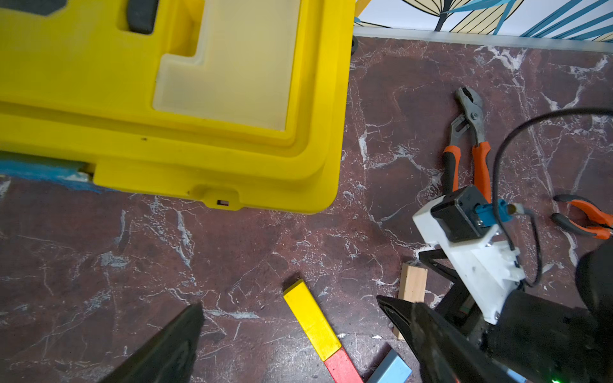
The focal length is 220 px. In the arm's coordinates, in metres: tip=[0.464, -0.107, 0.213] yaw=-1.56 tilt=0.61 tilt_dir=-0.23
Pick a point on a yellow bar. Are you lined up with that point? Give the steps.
Yellow bar: at (298, 298)
Spot straight below the gripper: (282, 251)
Offset right in the image ≈ 0.019 m
Offset up in the image ≈ -0.051 m
Image right, in the arm's axes = (cos(yaw), sin(yaw)) = (cos(-1.56), sin(-1.56)) = (0.011, -1.000)
Image up, in the arm's axes = (-sin(yaw), cos(yaw)) = (1.000, 0.011)
Move = offset right * image right + offset up * image up = 0.019 * (0.011, -1.000) + (-0.051) * (1.000, 0.011) = (-0.051, -0.020) m
Goal = tip + move = (0.464, -0.107) + (-0.051, -0.020) = (0.413, -0.127) m
Distance to move = sqrt((-0.051)^2 + (-0.020)^2) = 0.055 m
Lined up (within 0.02 m)? 0.055 >= 0.02, so no
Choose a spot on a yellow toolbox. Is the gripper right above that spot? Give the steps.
Yellow toolbox: at (201, 110)
Spot straight below the gripper: (282, 251)
Offset right in the image ≈ -0.052 m
Offset up in the image ≈ 0.092 m
Image right, in the arm's axes = (cos(yaw), sin(yaw)) = (cos(-1.56), sin(-1.56)) = (0.011, -1.000)
Image up, in the arm's axes = (-sin(yaw), cos(yaw)) = (1.000, 0.011)
Move = offset right * image right + offset up * image up = -0.052 * (0.011, -1.000) + 0.092 * (1.000, 0.011) = (0.091, 0.053) m
Goal = tip + move = (0.464, -0.107) + (0.091, 0.053) = (0.555, -0.054) m
Distance to move = sqrt(0.091^2 + 0.053^2) = 0.105 m
Lined up (within 0.02 m)? 0.105 >= 0.02, so no
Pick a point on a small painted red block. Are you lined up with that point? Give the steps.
Small painted red block: at (339, 364)
Spot straight below the gripper: (282, 251)
Offset right in the image ≈ 0.070 m
Offset up in the image ≈ -0.129 m
Image right, in the arm's axes = (cos(yaw), sin(yaw)) = (cos(-1.56), sin(-1.56)) = (0.011, -1.000)
Image up, in the arm's axes = (-sin(yaw), cos(yaw)) = (1.000, 0.011)
Move = offset right * image right + offset up * image up = 0.070 * (0.011, -1.000) + (-0.129) * (1.000, 0.011) = (-0.128, -0.071) m
Goal = tip + move = (0.464, -0.107) + (-0.128, -0.071) = (0.336, -0.178) m
Distance to move = sqrt((-0.128)^2 + (-0.071)^2) = 0.146 m
Lined up (within 0.02 m)? 0.146 >= 0.02, so no
